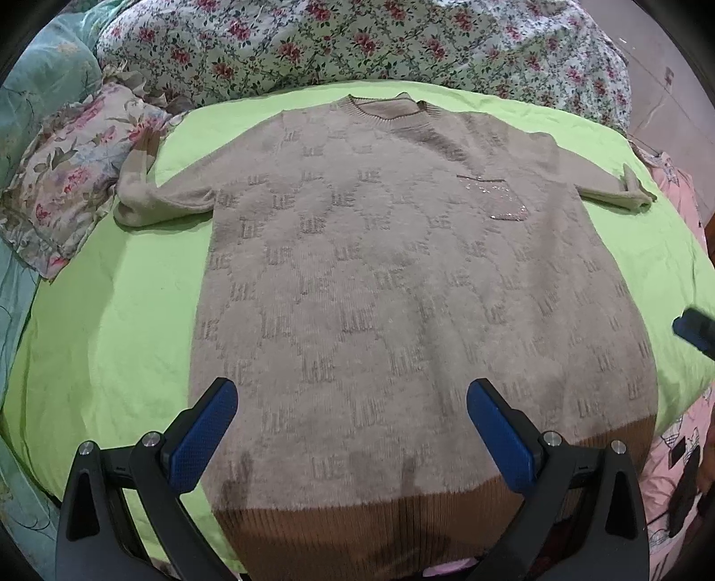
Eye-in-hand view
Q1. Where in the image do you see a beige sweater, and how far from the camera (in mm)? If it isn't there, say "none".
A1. [402, 291], 231 millimetres

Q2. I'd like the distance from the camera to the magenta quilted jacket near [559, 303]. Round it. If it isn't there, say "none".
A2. none

